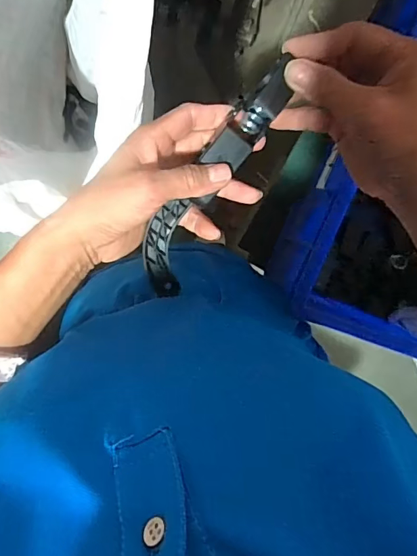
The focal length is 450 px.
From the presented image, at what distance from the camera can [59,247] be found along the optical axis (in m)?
0.293

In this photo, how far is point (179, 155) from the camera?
0.327 m

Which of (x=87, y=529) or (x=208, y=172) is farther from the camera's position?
(x=208, y=172)

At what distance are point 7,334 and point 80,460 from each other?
0.139 metres

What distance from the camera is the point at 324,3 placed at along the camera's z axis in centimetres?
104.7

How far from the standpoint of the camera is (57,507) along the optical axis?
6.96 inches

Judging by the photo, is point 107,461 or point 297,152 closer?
point 107,461

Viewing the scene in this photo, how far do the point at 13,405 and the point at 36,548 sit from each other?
0.077 m

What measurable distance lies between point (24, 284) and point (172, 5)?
0.863 meters

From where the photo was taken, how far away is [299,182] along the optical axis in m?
0.524

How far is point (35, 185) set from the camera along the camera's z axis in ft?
1.359

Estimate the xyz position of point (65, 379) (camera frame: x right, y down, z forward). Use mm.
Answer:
(-79, 55, 239)

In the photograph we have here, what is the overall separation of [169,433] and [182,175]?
0.161m

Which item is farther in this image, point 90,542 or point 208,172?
point 208,172

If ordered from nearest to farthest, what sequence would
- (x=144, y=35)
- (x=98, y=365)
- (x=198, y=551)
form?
(x=198, y=551), (x=98, y=365), (x=144, y=35)

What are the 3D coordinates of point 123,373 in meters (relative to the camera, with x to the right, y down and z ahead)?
(-0.048, 0.053, 0.247)

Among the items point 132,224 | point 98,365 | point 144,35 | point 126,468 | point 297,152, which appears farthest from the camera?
point 297,152

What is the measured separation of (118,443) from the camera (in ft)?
0.650

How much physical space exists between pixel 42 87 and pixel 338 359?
1.152 m

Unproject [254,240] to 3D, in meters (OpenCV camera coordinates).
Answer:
(0.054, -0.047, 0.557)

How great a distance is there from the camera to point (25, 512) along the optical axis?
17.6cm

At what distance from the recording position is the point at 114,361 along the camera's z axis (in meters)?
0.258

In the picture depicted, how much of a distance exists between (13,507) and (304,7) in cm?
116.6
